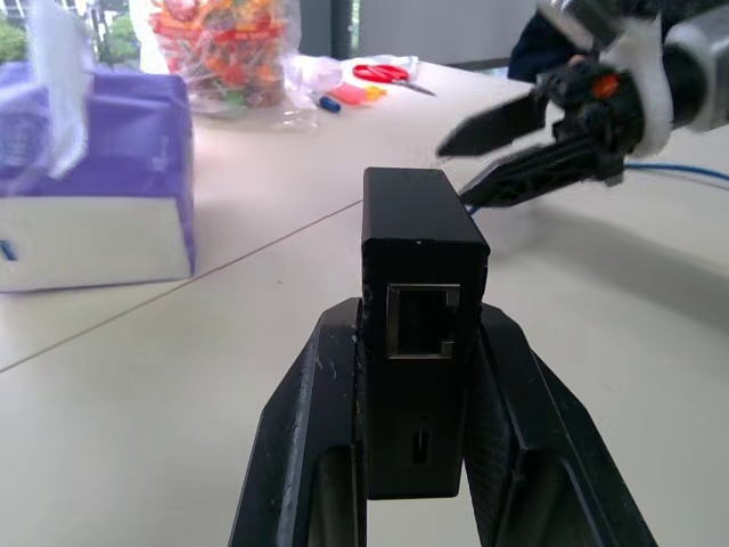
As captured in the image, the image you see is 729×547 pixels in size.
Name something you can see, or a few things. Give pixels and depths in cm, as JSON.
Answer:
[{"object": "small black box", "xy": [416, 296], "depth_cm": 7.3}]

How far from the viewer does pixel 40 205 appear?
0.202 metres

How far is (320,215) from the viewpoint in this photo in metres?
0.315

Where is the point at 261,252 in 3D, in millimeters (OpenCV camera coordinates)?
(-63, -15, 276)

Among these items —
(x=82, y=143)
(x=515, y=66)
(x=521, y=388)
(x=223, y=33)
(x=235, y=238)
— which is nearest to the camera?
(x=521, y=388)

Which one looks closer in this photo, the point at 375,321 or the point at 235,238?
the point at 375,321

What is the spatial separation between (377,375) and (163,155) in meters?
0.197

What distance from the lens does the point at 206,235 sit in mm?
288

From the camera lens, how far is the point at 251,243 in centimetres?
28.4

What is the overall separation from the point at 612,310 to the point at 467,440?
0.199 meters

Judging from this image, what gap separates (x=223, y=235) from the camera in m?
0.289

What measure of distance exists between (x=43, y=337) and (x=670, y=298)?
32.7 centimetres

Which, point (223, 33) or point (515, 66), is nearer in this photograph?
point (223, 33)

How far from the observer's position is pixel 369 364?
2.99 inches

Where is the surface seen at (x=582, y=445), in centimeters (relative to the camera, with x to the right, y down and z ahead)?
(3.0, 2.3, 6.0)

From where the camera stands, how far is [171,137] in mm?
238

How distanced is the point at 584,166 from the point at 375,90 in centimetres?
41.4

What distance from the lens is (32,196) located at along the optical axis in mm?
199
